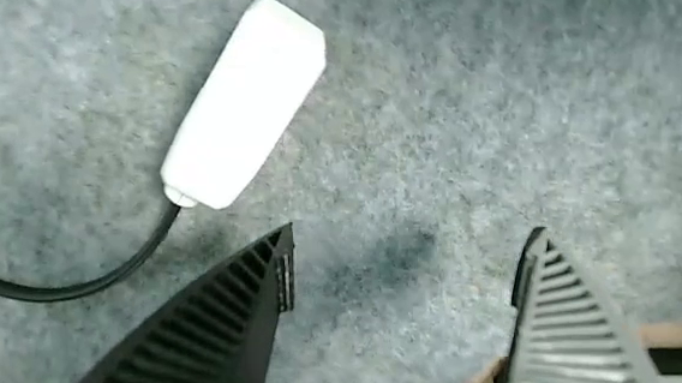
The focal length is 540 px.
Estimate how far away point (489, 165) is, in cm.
14.7
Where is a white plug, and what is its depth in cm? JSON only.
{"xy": [269, 65], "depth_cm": 13.0}
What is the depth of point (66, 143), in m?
0.158
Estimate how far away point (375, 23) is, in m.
0.139
